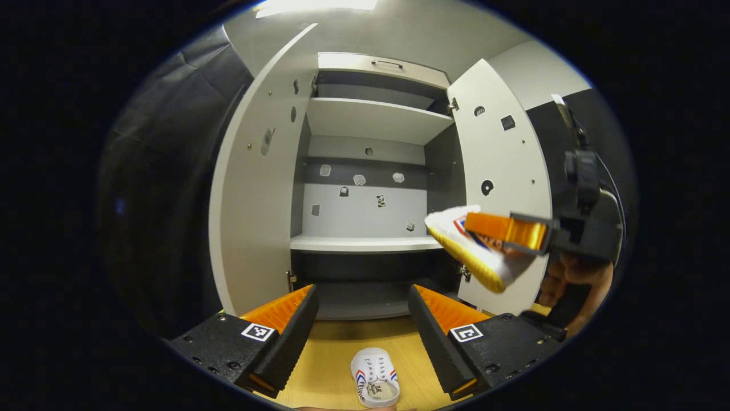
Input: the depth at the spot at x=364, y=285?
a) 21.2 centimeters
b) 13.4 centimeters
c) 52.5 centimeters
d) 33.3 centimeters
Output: c
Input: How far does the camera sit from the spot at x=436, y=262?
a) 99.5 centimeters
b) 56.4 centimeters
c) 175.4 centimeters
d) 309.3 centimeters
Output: b
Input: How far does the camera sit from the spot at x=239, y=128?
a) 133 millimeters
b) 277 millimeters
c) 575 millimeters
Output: a
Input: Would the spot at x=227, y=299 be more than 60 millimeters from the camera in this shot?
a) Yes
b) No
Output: a
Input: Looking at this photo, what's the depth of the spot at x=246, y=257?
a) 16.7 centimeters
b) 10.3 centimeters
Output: a
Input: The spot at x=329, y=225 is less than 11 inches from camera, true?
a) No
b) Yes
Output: a
